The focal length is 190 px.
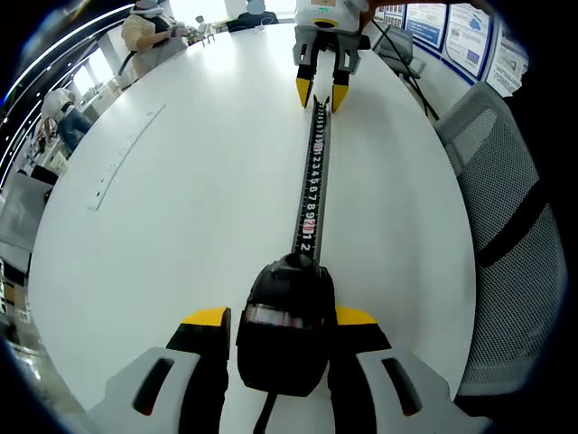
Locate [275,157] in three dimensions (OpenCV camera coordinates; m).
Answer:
(-0.011, -0.076, 0.224)

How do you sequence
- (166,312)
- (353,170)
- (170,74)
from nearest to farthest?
1. (166,312)
2. (353,170)
3. (170,74)

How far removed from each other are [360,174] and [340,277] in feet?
0.39

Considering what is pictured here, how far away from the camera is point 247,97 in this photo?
11.82 inches

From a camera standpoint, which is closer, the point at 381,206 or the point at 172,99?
the point at 381,206

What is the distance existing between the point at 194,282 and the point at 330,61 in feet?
1.90

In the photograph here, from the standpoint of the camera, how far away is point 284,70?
1.156 feet

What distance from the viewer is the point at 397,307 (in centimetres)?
14.4

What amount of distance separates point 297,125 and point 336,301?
230 millimetres

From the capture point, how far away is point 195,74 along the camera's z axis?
0.42 m

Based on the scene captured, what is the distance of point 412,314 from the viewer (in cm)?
13.9

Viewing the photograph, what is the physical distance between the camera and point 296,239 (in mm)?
175

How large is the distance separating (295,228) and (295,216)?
0.01 m

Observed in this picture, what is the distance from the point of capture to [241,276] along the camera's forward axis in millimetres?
168

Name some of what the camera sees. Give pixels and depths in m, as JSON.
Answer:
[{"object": "white table", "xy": [181, 181], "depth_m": 0.222}, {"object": "black tape measure case", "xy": [284, 330], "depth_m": 0.067}]

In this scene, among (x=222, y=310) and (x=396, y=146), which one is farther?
(x=396, y=146)

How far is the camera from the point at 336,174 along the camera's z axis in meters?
0.21

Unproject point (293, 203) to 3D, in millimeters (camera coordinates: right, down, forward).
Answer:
(10, -17, 195)
